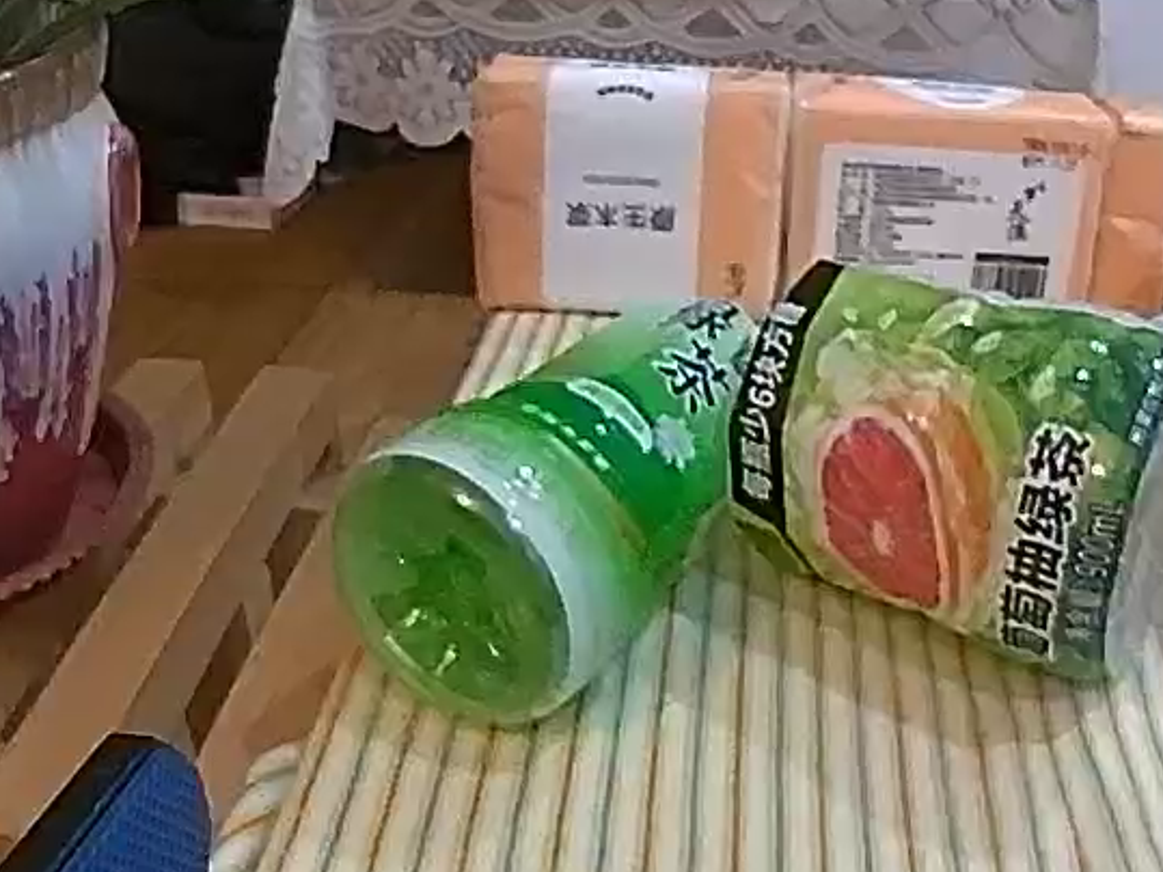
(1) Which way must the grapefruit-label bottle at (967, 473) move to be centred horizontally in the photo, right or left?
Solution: left
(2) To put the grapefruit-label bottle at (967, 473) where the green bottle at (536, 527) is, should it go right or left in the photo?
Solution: left
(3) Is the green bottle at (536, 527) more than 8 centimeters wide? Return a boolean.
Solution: false
